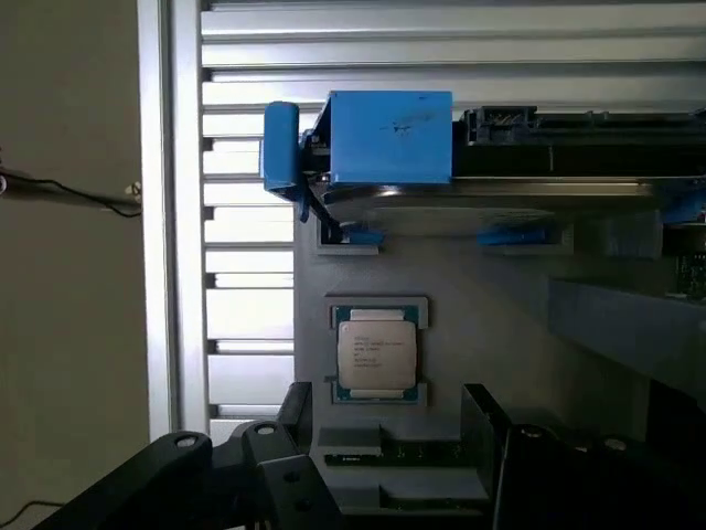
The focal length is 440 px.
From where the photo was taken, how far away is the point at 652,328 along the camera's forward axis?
14.5 cm

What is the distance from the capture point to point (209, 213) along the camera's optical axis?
0.826 ft

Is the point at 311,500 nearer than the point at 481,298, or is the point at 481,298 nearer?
the point at 311,500

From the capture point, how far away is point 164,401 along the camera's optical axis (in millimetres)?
252

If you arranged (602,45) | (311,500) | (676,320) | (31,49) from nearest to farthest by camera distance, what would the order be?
(311,500) < (676,320) < (602,45) < (31,49)

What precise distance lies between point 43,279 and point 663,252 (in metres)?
1.27

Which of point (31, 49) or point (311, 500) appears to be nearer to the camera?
point (311, 500)

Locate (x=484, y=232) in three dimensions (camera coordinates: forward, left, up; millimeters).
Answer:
(225, -69, 20)

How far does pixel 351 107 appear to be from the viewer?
0.294 feet

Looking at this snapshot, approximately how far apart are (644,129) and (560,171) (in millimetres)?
20

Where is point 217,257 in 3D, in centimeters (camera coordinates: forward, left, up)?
(25.2, 7.8, 0.7)

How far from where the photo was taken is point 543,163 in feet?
0.31

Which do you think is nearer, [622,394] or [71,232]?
[622,394]

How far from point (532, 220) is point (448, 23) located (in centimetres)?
14.6

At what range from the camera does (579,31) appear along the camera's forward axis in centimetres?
23.8

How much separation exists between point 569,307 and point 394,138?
16.3 cm

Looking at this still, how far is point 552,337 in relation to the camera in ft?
0.79

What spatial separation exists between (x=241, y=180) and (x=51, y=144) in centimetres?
105.2

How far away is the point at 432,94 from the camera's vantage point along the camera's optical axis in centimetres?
8.9

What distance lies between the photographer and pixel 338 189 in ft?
0.34

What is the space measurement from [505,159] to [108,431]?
1273mm

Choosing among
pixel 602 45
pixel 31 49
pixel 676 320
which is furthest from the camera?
pixel 31 49

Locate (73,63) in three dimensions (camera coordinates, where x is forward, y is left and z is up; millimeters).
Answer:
(1016, 660, 489)
